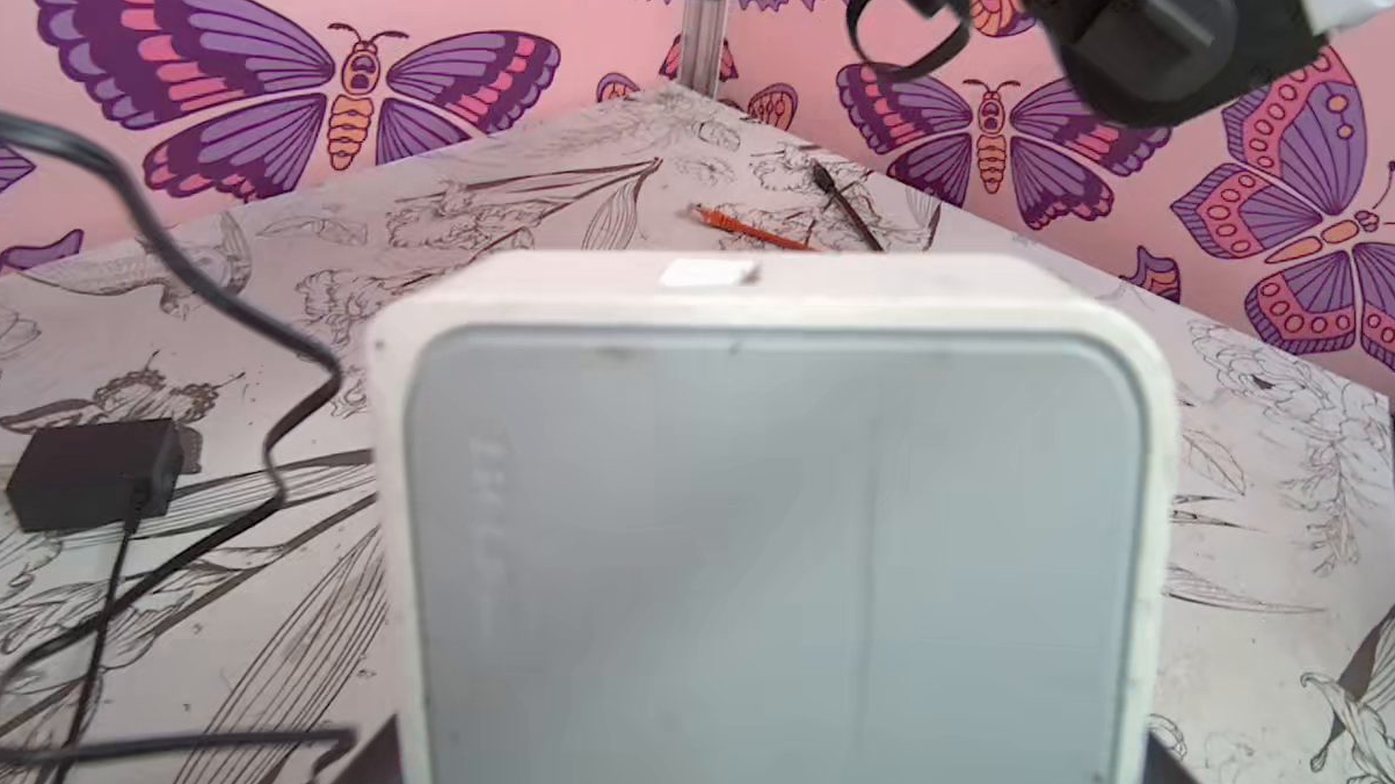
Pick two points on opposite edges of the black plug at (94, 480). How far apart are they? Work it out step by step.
Actual span ≈ 4.0 cm
Edges: (90, 425), (98, 526)
Apparent span = √((98 - 90)² + (526 - 425)²) = 101 px
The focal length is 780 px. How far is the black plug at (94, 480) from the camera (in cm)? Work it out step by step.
Depth = focal length · actual span / apparent span = 780 · 4.0 / 101 = 30.9 cm
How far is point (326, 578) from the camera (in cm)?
32.7
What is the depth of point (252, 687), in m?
0.29
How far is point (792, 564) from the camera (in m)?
0.07
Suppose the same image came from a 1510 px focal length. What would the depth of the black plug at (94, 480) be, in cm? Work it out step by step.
Depth = focal length · actual span / apparent span = 1510 · 4.0 / 101 = 59.8 cm
